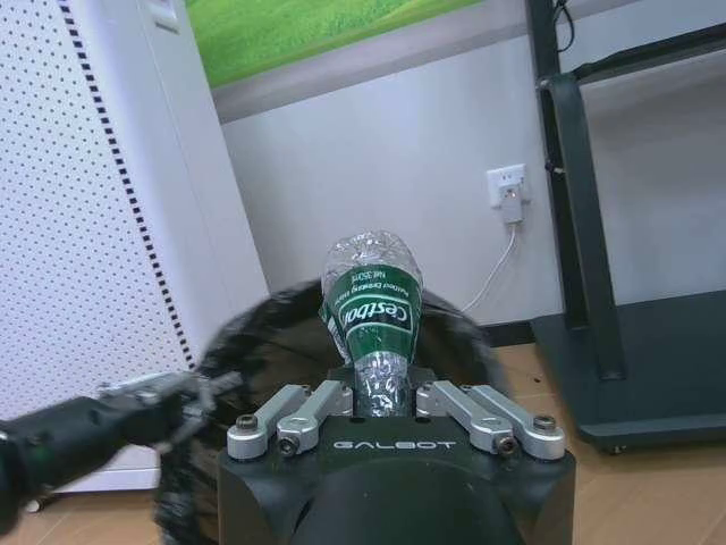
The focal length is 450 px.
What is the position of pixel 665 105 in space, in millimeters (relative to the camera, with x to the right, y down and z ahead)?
(626, -347, 894)

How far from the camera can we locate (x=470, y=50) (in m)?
0.946

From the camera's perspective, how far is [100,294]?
0.691 meters

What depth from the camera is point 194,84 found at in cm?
79.6

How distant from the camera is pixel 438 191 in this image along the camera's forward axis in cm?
105.0

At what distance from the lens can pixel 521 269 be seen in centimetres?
106.3

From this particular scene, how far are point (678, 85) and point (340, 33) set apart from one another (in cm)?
70.8

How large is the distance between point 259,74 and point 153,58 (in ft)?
1.327

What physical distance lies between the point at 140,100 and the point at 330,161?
512mm

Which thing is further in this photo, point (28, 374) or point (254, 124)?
point (254, 124)

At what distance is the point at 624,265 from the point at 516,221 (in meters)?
0.265

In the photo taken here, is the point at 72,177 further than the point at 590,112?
No

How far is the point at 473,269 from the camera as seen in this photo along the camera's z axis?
42.85 inches

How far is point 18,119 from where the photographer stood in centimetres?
63.0

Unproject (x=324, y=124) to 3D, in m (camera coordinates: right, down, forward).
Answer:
(-0.077, -0.362, 1.061)

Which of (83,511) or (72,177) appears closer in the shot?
(72,177)

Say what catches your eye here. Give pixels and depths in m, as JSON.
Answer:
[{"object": "bottle", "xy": [374, 305], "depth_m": 0.206}]

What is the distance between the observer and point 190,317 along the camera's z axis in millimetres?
685
